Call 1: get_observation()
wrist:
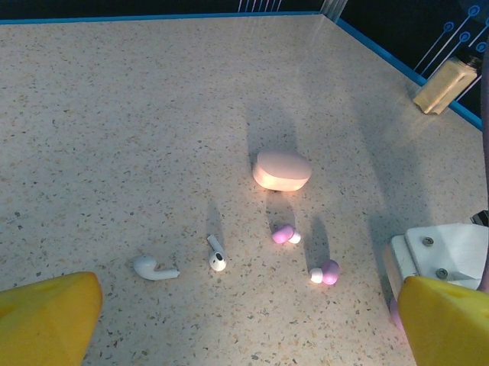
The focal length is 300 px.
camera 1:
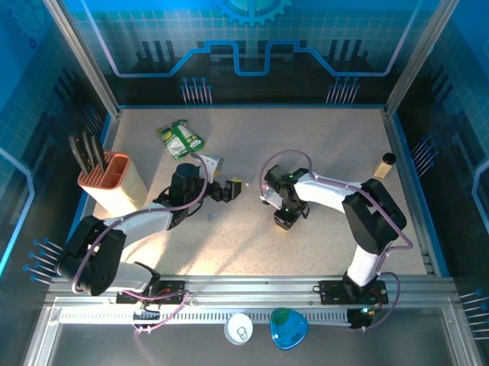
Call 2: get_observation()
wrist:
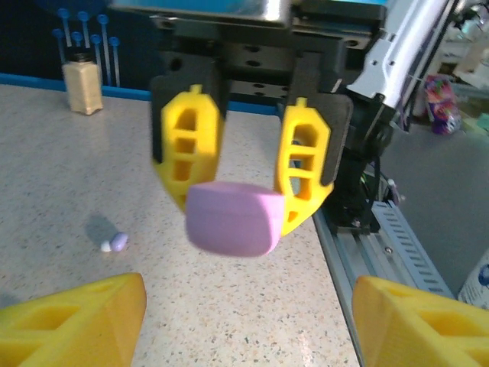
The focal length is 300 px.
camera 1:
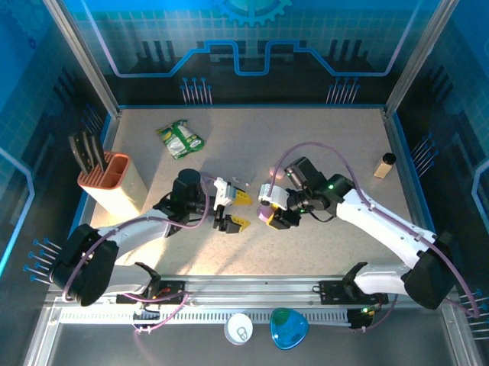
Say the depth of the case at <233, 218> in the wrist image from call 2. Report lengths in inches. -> 4.1 inches.
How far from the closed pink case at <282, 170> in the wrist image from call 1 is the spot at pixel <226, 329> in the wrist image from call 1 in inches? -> 5.9 inches.
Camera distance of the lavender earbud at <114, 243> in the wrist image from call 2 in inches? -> 12.0 inches.
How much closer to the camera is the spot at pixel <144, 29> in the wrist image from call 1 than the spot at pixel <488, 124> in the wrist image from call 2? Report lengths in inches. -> 12.5 inches.
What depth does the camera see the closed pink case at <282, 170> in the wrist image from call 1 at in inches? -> 11.4 inches.
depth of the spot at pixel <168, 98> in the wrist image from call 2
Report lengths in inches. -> 5.0 inches.
